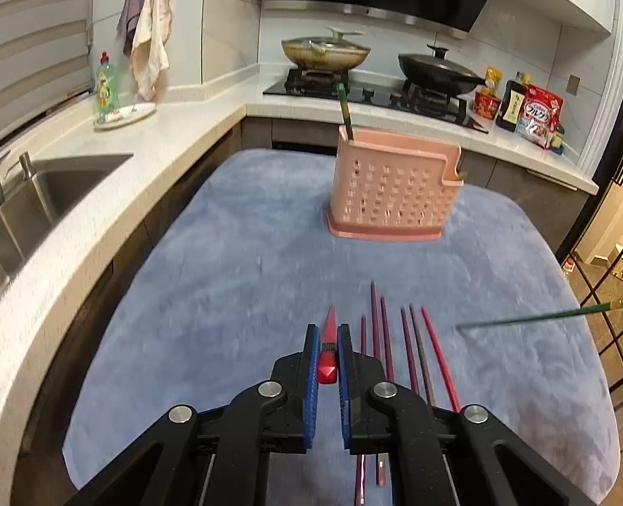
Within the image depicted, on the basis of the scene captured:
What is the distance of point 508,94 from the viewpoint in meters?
0.85

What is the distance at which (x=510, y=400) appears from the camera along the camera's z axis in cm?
24.5

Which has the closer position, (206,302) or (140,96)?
(206,302)

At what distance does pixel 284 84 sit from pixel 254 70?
12.92 inches

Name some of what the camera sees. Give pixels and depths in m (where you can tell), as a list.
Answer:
- bright red lacquered chopstick (328, 366)
- brushed-metal sink (56, 184)
- fuzzy matt blue cloth (231, 257): 0.375 m
- perforated pink plastic basket (393, 189): 0.372 m

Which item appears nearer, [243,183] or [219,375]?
[219,375]

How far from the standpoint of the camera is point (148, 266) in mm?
348

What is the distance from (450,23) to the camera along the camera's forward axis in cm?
84.0

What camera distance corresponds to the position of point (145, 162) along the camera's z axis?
0.45m

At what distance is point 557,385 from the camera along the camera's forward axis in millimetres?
250

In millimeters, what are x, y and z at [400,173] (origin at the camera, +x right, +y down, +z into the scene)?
(112, -101, 352)

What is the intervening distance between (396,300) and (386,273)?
0.04 meters

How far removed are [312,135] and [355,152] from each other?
52.7 cm

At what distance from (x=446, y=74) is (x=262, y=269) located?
874 millimetres

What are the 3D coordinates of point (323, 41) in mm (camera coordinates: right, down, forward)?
(31, -711, 798)

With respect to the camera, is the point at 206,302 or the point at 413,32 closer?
the point at 206,302

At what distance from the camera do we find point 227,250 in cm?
38.2

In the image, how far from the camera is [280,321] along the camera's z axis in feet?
1.01
